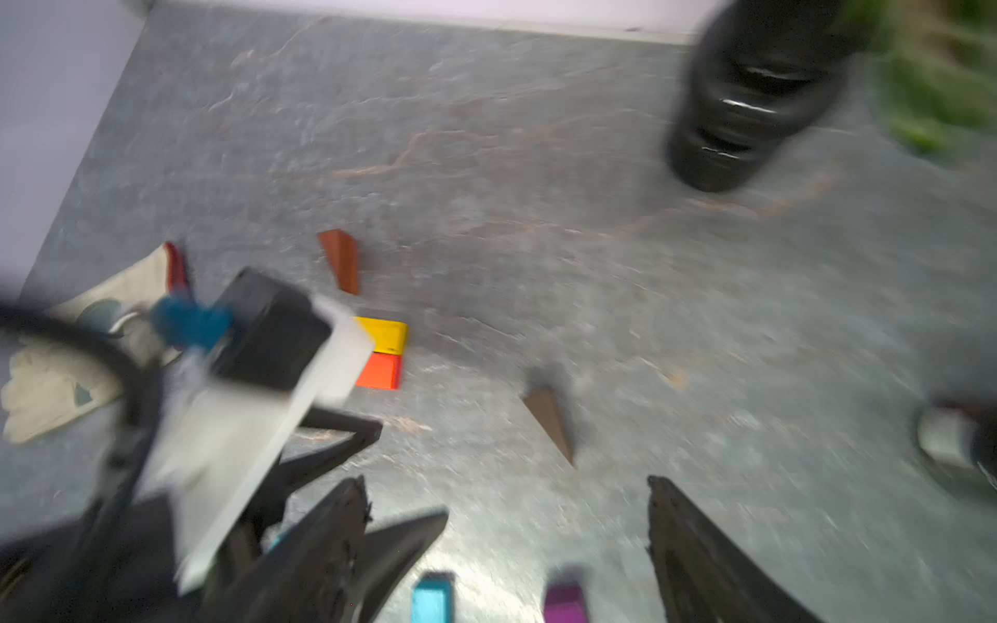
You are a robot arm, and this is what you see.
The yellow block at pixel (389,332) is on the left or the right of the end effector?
From what I can see, left.
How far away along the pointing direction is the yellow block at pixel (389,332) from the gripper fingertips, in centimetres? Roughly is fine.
Something like 23 centimetres.
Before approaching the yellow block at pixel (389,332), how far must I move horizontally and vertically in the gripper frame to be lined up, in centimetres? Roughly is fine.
The gripper should go 11 centimetres to the left and 8 centimetres down.
